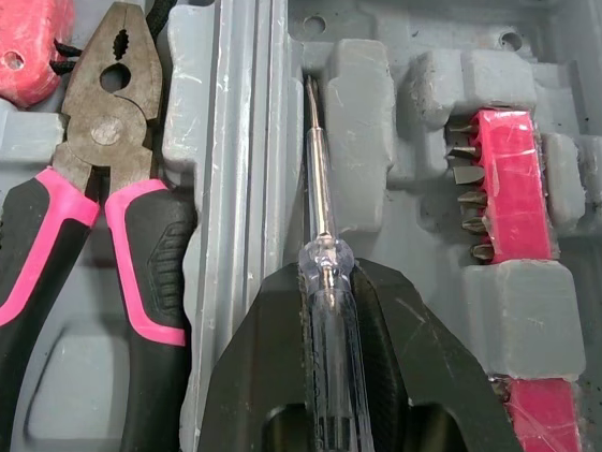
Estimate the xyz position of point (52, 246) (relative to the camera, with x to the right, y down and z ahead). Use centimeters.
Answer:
(-6.2, 0.5, 10.3)

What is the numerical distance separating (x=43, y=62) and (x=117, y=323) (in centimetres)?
7.8

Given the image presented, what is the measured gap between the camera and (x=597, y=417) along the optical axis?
0.118 metres

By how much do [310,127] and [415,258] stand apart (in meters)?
0.049

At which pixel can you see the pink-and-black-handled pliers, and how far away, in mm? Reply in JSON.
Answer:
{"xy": [103, 147], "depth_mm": 113}

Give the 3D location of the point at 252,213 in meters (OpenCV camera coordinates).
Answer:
(-0.012, -0.003, 0.109)

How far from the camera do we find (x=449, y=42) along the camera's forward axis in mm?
147

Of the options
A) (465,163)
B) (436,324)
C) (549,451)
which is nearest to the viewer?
(436,324)

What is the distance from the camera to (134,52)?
0.121 m

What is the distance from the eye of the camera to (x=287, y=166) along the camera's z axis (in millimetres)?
118

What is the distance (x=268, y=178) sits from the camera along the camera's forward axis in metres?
0.114

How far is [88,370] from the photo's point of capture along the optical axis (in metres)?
0.106

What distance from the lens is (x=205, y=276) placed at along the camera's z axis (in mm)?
104

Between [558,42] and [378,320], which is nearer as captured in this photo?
[378,320]

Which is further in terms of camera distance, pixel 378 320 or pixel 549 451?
pixel 549 451

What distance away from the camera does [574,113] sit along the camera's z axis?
137 millimetres

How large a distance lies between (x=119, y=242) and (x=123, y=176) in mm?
19

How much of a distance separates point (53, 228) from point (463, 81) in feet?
0.400
